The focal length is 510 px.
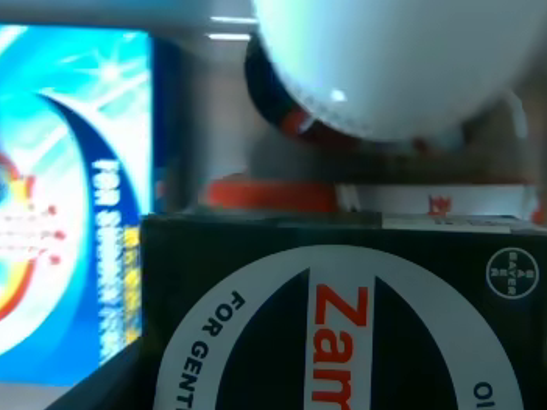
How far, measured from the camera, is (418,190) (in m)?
0.150

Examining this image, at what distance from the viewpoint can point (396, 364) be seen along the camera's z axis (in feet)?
0.243

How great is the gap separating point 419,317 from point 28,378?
135 millimetres

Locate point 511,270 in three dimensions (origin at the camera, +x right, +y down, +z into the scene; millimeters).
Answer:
(35, 10, 70)

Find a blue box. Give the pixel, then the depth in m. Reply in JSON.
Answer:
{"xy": [22, 226], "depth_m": 0.154}

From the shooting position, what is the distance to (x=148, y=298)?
81 mm

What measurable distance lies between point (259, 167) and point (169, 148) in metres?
0.030

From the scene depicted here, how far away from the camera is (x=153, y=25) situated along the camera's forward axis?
6.61 inches

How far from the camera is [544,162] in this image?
0.514 feet

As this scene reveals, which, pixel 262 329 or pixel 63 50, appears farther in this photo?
pixel 63 50

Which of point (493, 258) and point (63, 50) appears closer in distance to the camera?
point (493, 258)

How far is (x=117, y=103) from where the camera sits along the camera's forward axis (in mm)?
145

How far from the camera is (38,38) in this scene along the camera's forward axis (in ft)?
0.485

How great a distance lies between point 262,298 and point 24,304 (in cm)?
10.8

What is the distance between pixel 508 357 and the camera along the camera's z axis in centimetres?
7.1

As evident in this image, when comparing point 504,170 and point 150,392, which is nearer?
point 150,392

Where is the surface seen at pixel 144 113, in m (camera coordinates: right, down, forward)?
(-0.035, -0.026, 0.145)
